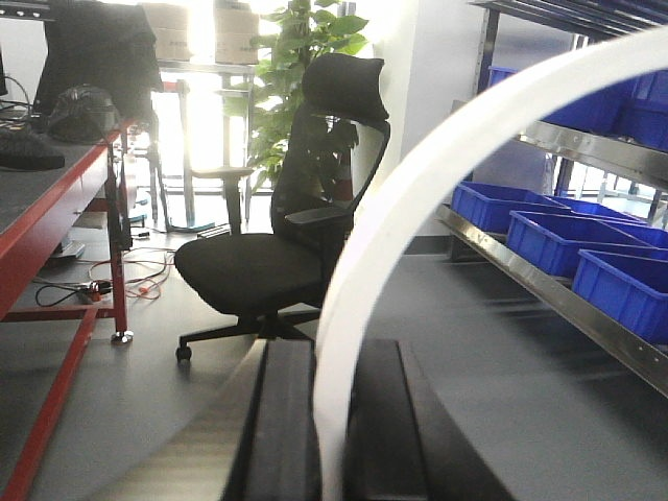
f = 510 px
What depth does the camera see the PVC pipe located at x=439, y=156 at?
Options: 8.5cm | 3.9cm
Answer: 8.5cm
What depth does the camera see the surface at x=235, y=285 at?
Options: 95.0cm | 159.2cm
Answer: 159.2cm
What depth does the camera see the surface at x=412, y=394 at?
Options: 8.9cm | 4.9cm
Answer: 8.9cm
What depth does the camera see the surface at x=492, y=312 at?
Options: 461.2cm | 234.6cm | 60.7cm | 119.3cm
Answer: 234.6cm
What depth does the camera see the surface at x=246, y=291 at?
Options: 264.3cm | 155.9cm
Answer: 155.9cm
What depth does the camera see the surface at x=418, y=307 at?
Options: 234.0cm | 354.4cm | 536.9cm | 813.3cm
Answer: 234.0cm
